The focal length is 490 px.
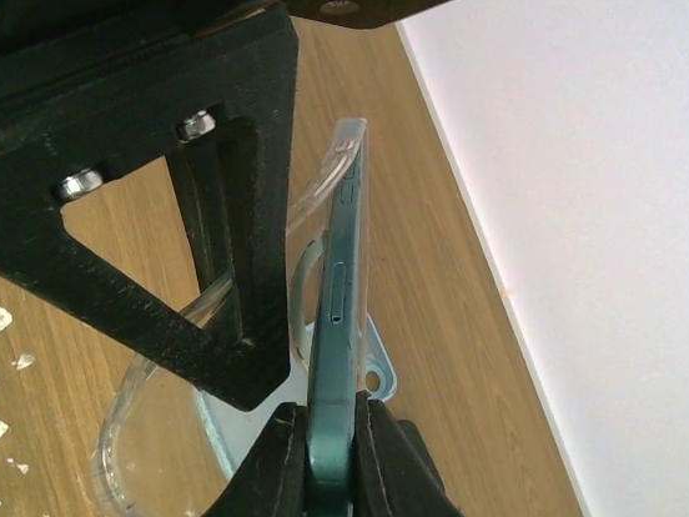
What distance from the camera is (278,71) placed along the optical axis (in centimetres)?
8.6

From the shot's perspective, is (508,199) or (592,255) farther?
(508,199)

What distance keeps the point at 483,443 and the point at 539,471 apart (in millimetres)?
80

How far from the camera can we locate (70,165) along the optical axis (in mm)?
66

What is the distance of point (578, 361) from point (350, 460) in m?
0.484

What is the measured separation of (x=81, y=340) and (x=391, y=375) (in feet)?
0.739

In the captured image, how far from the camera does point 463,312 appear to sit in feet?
1.543

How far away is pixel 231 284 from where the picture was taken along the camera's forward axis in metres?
0.108

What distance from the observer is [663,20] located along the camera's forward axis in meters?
0.392

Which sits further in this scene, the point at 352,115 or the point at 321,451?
the point at 352,115

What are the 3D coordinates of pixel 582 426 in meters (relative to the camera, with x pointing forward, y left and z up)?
(0.505, -0.244, -0.172)

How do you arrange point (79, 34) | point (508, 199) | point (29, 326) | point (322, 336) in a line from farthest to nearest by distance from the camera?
point (508, 199) → point (29, 326) → point (322, 336) → point (79, 34)

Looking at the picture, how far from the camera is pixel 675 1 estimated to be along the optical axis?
1.261ft

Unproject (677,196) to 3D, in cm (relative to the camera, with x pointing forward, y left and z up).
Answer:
(40.6, -27.3, 5.1)

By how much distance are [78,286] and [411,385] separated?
359mm

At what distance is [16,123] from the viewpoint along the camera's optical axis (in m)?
0.059

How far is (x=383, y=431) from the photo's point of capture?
0.078 metres

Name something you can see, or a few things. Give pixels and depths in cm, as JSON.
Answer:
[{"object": "phone", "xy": [338, 296], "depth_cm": 10.6}]
